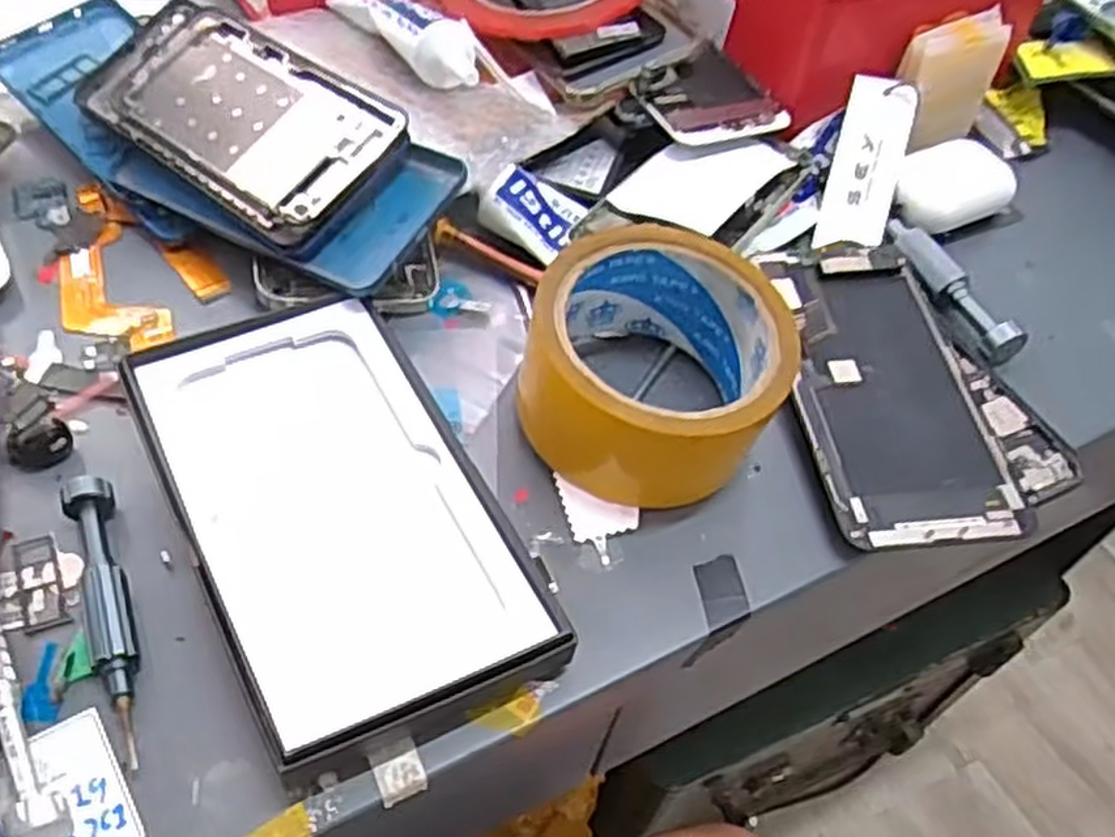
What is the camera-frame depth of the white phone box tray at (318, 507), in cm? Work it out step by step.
Opposite edges: (264, 316), (427, 718)
Physical span parallel to the image plane ≈ 15.5 cm
Span in pixels = √((427 - 264)² + (718 - 316)²) = 434 px
Focal length ≈ 910 px
Depth = focal length · physical span / span in pixels = 910 · 15.5 / 434 = 32.5 cm
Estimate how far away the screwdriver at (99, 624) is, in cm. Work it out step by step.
Opposite edges: (83, 476), (136, 771)
Physical span parallel to the image plane ≈ 10.1 cm
Span in pixels = √((136 - 83)² + (771 - 476)²) = 300 px
Depth = focal length · physical span / span in pixels = 910 · 10.1 / 300 = 30.6 cm
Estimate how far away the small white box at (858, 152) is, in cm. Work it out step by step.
Opposite edges: (890, 79), (846, 246)
Physical span parallel to the image plane ≈ 8.1 cm
Span in pixels = √((890 - 846)² + (246 - 79)²) = 173 px
Depth = focal length · physical span / span in pixels = 910 · 8.1 / 173 = 42.6 cm
